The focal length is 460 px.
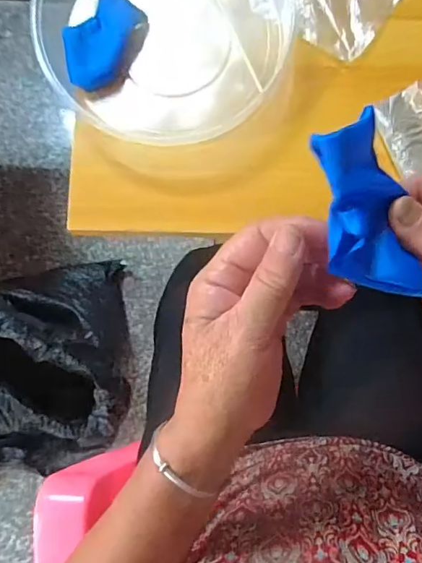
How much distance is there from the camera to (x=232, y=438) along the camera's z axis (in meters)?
0.252

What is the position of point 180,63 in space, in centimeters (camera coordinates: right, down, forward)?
(-2.3, -20.5, 50.9)

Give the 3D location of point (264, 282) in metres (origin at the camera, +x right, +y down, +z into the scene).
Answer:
(0.029, 0.004, 0.233)

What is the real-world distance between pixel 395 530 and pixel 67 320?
0.693 metres

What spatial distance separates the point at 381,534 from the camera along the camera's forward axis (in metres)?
0.296

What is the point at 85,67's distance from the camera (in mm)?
497

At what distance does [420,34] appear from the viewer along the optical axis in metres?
0.462

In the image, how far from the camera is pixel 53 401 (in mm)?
810

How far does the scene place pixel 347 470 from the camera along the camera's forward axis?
374mm

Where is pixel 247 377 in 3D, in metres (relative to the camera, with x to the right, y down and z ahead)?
(0.020, 0.051, 0.228)

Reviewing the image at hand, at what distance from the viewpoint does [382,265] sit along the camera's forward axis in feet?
0.745

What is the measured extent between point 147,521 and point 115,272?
75.1 centimetres

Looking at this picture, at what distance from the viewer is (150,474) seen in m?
0.256

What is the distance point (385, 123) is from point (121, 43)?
0.866 feet

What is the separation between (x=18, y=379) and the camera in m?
0.786
